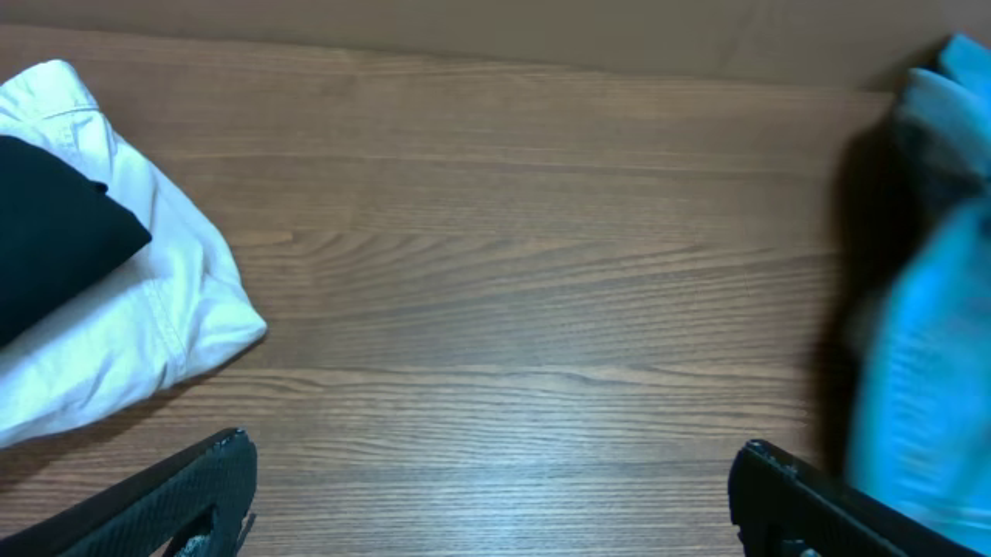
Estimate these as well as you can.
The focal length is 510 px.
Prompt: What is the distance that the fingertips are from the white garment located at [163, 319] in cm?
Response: 30.6cm

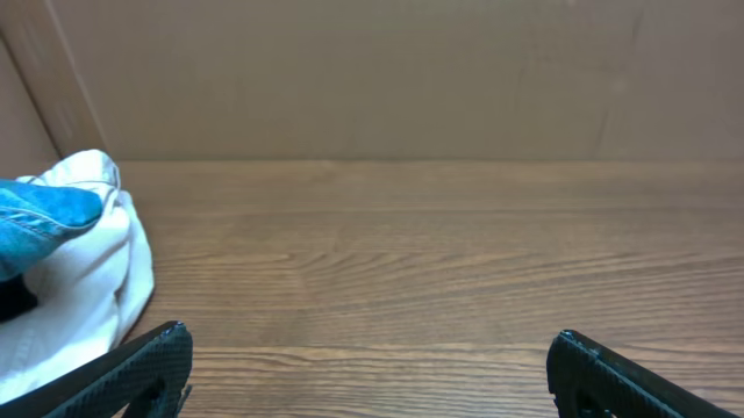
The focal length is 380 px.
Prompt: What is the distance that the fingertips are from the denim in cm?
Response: 21.9cm

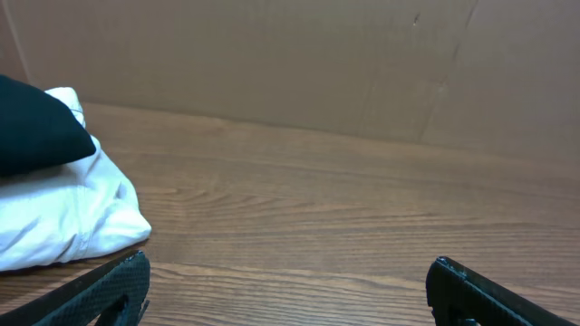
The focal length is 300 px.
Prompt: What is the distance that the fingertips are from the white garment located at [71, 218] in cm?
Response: 24.5cm

